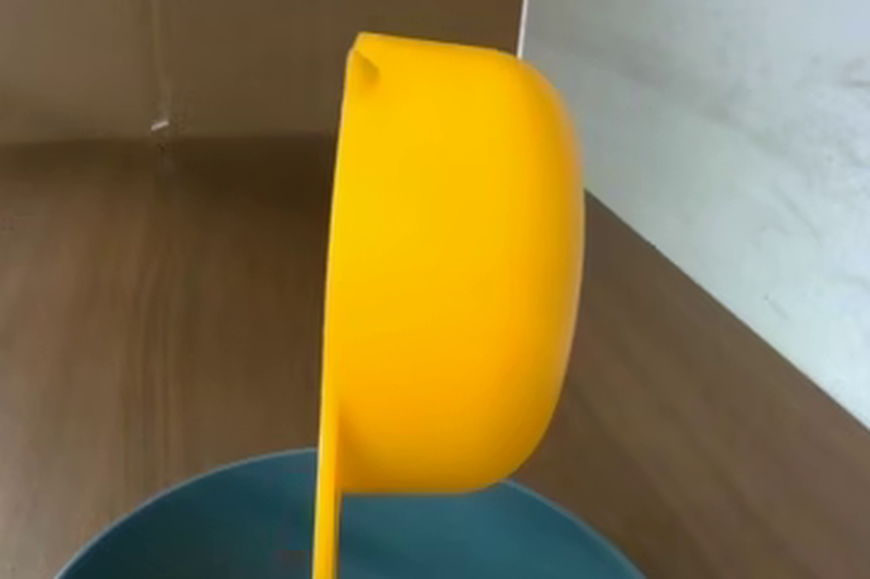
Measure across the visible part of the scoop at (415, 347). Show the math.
Real size ~ 3.2 cm
Endpoints: (323, 341), (568, 359)
Size in the image = sqrt((568 - 323)**2 + (359 - 341)**2) = 246 px
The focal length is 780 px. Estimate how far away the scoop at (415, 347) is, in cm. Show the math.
Distance from the camera = focal length * real size / size in the image = 780 * 3.2 / 246 = 10.1 cm
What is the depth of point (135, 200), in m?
0.736
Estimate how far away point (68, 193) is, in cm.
75.2
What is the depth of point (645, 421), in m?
0.455
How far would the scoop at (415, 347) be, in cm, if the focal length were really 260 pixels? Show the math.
Distance from the camera = focal length * real size / size in the image = 260 * 3.2 / 246 = 3.4 cm
